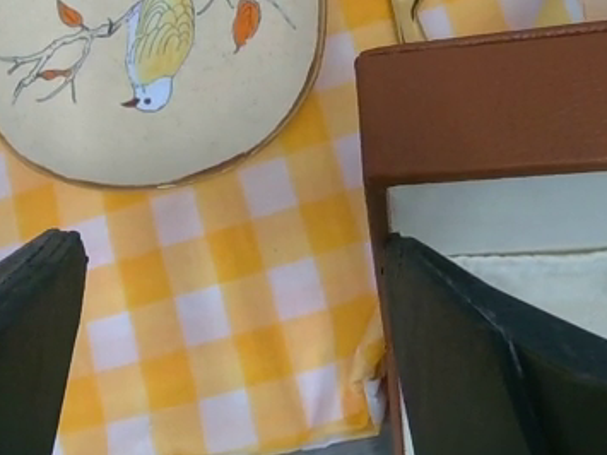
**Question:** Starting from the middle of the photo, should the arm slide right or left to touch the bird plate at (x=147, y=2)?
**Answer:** Left.

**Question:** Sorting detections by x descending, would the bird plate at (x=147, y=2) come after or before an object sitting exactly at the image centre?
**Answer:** After.

